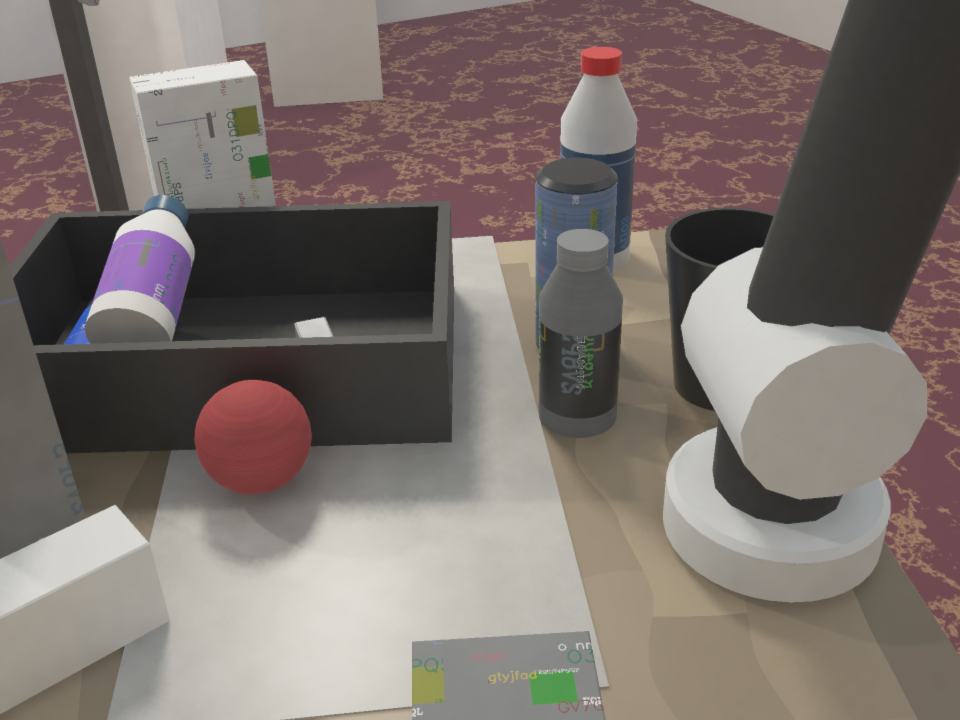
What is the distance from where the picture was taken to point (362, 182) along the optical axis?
272.7 cm

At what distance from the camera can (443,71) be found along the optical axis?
3499 mm

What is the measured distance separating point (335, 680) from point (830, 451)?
260mm

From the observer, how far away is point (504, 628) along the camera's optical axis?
0.526 meters

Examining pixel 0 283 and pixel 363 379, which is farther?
pixel 363 379

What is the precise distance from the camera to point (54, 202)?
2671 mm

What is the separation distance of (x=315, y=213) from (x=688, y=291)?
29.6 cm

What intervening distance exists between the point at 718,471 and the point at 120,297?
14.50 inches

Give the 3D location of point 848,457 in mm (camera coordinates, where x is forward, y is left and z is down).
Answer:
(496, -175, 46)

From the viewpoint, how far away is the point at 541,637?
431 millimetres

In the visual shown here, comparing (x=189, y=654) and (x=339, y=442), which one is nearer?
(x=189, y=654)

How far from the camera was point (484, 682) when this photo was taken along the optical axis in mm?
412

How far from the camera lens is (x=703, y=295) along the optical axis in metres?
0.542

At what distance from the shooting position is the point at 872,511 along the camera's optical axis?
1.778 ft

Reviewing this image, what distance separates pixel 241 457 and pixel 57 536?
106 mm

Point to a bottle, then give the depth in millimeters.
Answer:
(144, 277), 650 millimeters

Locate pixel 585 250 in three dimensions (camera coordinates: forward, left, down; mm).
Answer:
(599, -61, -63)

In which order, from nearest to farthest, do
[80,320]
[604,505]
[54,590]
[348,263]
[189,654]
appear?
[54,590]
[189,654]
[604,505]
[80,320]
[348,263]
